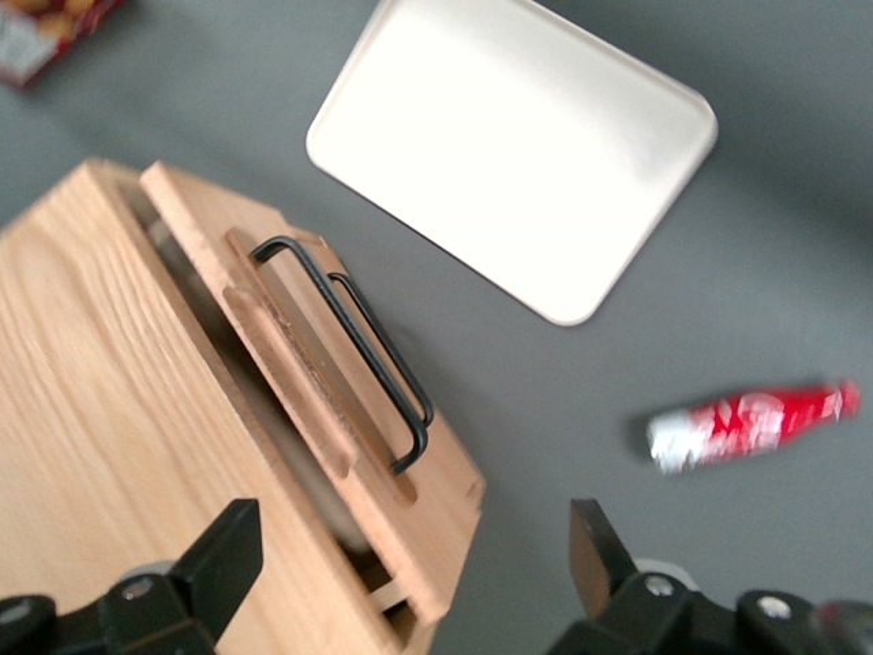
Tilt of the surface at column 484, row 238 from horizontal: 0°
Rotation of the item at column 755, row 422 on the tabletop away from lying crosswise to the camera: 18°
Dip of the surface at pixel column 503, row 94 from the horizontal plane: 0°
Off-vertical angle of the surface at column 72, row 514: 86°
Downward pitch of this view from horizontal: 78°
